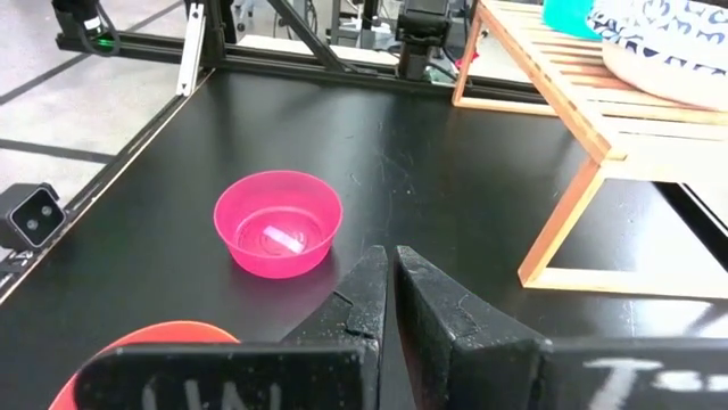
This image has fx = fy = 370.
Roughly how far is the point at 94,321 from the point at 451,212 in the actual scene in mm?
about 377 millimetres
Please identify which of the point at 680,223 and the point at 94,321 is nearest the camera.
the point at 94,321
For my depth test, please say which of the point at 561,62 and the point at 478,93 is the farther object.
the point at 478,93
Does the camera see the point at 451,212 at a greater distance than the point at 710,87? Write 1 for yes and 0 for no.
1
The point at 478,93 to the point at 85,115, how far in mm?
about 2234 millimetres
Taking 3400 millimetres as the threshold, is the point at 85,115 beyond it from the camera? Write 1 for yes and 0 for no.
0
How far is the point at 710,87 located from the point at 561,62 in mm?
about 130 millimetres
